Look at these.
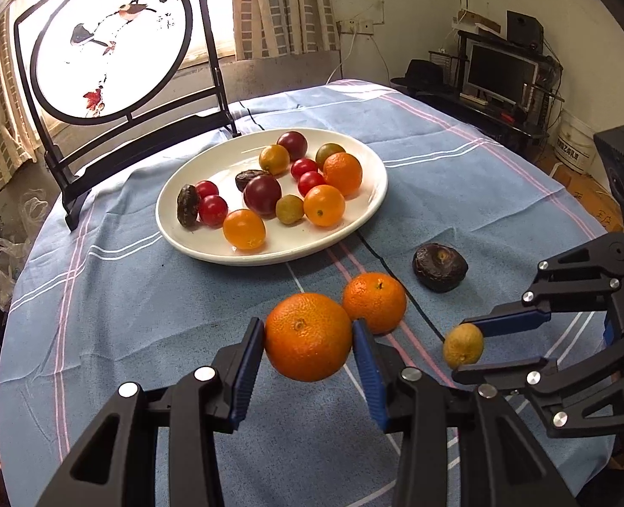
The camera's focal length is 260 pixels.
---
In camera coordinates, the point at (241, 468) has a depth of 4.4 in.
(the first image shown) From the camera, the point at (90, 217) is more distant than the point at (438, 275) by 5.1 in.
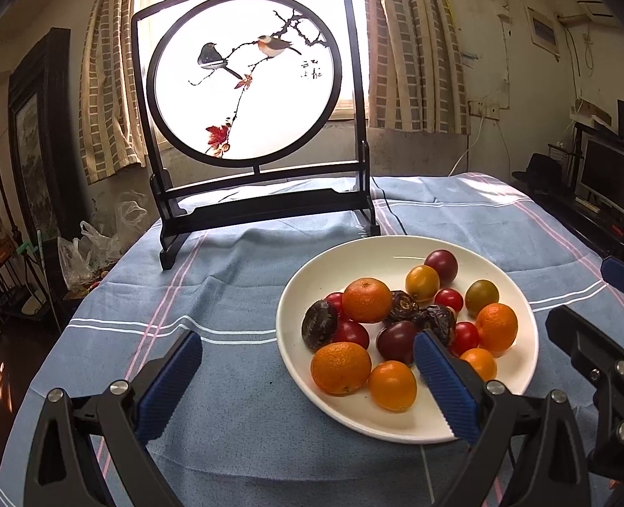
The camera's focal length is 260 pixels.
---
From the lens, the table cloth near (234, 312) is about 11.1 in away.
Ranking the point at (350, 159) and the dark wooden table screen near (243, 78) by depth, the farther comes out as the point at (350, 159).
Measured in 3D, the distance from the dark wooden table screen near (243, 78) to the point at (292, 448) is 17.3 in.
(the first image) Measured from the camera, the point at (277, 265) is 8.9 in away.
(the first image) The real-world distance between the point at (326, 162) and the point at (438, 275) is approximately 6.1 in.
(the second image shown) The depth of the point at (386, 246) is 12.6 in.
